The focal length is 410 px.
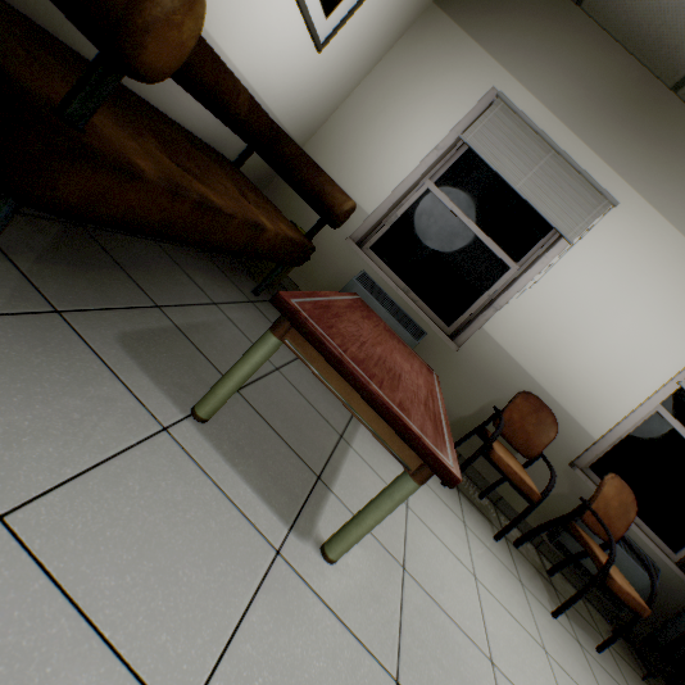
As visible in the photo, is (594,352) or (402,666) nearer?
(402,666)

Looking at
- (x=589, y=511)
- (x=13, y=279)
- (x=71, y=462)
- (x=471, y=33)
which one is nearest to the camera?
(x=71, y=462)

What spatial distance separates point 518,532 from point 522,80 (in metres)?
3.77

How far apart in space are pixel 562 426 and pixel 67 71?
3816 mm

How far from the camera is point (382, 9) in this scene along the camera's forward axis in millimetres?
2816

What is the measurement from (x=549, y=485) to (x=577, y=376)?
3.38 ft

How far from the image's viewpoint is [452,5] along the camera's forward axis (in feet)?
10.5

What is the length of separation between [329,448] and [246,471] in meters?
0.65

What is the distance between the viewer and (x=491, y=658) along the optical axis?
1.73 meters

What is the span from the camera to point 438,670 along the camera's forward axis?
4.67ft

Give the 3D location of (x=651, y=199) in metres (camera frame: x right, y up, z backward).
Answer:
(2.46, 1.14, -3.11)

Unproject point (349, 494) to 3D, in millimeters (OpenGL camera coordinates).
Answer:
(36, -659, -1844)

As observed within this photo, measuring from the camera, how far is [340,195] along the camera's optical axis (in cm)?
271

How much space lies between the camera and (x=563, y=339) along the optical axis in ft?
11.0

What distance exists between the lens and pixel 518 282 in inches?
132

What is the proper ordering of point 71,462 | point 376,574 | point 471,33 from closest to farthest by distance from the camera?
point 71,462 → point 376,574 → point 471,33

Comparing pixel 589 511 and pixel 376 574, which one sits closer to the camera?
pixel 376 574

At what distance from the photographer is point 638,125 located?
306cm

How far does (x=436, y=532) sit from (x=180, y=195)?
2.03 meters

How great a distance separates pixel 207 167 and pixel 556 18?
318 centimetres

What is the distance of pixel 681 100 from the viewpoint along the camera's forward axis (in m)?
2.98

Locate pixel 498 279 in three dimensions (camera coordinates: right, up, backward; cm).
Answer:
(137, 56, -352)

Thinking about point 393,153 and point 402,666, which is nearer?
point 402,666
